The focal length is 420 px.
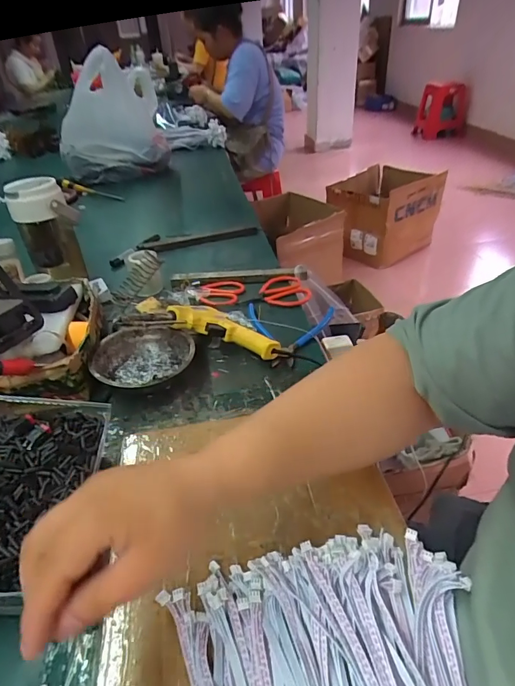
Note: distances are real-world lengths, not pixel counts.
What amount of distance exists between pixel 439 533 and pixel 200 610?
0.939ft

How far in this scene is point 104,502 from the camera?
23.8 cm

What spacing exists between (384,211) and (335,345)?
1.614 m

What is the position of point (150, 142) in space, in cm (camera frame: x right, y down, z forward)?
(-30.4, -56.8, 120.2)

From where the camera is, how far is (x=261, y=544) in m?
0.375

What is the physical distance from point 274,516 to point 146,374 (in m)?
0.234

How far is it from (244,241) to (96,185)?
61.7 centimetres

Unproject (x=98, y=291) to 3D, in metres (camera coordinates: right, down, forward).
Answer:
(-0.261, -0.085, 0.695)

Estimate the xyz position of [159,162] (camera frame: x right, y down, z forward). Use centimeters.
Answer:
(-28.8, -53.0, 124.6)

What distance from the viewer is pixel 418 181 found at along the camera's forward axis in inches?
78.22

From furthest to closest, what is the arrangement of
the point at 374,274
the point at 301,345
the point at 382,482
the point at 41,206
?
1. the point at 374,274
2. the point at 41,206
3. the point at 301,345
4. the point at 382,482

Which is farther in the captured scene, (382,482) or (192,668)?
(382,482)

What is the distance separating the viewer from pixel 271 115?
6.414 ft

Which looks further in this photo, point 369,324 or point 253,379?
point 369,324

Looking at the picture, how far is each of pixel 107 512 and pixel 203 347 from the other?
0.363 meters

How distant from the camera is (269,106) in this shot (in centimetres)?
196.2

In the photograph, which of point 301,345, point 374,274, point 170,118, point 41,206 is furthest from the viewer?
point 374,274

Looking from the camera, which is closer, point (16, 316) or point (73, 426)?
point (73, 426)

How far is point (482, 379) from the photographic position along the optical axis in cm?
30.9

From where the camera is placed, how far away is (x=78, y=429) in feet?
1.361

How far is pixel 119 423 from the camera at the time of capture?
0.489m

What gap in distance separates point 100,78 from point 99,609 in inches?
45.59

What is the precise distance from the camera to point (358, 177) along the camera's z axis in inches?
89.06
